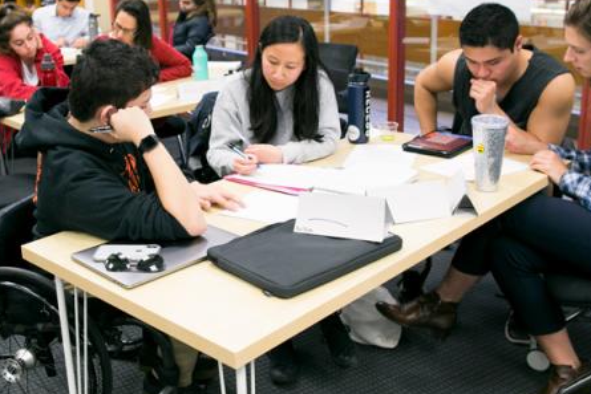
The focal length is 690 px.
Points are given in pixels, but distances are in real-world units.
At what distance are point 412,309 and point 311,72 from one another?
0.95 metres

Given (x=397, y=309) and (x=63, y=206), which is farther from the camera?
(x=397, y=309)

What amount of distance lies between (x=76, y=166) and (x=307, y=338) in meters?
1.28

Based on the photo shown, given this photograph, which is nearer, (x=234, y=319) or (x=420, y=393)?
(x=234, y=319)

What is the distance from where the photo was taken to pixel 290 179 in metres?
2.00

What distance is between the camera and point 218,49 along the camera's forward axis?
572 cm

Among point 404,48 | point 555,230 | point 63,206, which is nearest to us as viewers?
point 63,206

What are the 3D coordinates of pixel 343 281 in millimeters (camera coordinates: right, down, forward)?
(93, 169, 1416)

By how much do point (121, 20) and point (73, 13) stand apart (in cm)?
206

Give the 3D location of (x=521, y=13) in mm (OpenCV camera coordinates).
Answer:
(1139, -933, 3569)

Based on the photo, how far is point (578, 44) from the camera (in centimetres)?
199

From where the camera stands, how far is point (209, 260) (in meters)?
1.50

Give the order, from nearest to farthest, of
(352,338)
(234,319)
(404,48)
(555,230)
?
(234,319) < (555,230) < (352,338) < (404,48)

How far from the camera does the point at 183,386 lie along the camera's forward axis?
6.84 ft

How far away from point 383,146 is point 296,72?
0.41 metres

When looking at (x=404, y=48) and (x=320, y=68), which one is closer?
(x=320, y=68)

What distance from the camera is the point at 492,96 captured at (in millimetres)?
2239

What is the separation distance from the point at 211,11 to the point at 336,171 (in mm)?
3164

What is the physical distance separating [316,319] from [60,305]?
68 cm

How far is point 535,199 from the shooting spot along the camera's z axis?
7.04 ft

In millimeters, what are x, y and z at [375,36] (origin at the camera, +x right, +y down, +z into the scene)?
(512, -1043, 4476)

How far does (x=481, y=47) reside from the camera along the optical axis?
7.35 feet

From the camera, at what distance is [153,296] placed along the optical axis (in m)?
1.35
